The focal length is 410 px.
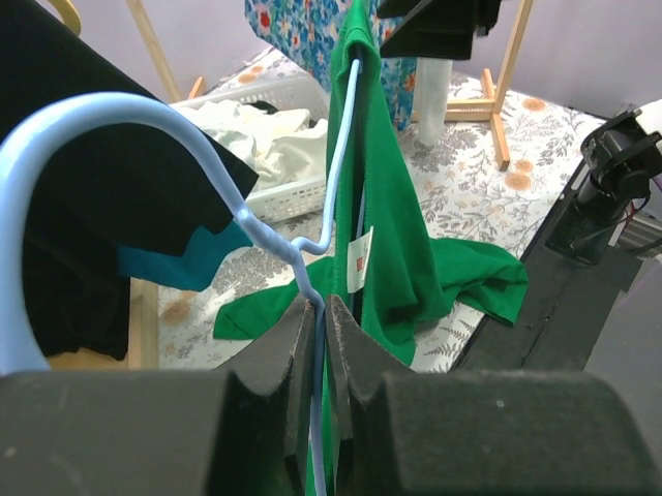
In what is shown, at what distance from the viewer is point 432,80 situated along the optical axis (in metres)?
0.548

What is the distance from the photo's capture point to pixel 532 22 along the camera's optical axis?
743 mm

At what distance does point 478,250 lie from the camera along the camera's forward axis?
54.7 cm

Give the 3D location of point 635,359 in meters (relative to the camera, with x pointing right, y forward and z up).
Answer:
(0.371, 0.475, -0.127)

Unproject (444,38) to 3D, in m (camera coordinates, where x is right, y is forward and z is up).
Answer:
(0.108, 0.356, 0.189)

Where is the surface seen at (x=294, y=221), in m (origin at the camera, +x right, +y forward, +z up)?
(-0.045, 0.640, 0.048)

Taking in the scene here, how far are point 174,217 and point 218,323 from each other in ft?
0.658

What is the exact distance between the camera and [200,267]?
0.478 meters

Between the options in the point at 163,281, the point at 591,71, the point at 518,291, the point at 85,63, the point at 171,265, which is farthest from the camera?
the point at 591,71

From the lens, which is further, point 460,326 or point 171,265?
point 460,326

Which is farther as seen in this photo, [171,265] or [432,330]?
[432,330]

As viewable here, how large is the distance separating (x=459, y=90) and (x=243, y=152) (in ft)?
1.685

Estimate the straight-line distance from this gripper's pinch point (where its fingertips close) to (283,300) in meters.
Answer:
0.396

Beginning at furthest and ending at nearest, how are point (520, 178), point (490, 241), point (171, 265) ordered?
point (520, 178) → point (490, 241) → point (171, 265)

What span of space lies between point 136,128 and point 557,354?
0.507 meters

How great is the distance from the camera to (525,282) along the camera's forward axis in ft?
1.758

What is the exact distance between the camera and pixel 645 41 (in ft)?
2.175

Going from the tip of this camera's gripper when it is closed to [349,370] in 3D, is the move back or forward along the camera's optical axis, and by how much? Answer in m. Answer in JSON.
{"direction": "back", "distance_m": 0.071}

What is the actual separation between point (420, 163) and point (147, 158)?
0.495m

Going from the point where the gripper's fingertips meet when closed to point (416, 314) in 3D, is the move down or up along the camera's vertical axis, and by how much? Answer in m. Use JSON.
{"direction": "down", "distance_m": 0.053}

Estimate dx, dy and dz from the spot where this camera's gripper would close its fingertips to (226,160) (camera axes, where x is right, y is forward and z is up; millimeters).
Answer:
(-79, 185, 93)

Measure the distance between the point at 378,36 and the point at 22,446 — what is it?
1.807ft

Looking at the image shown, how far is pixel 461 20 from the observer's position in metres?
0.341

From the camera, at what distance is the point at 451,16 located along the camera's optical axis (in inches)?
13.42

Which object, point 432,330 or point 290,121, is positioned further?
point 290,121

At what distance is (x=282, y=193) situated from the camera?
0.543m

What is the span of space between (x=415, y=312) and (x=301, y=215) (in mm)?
267
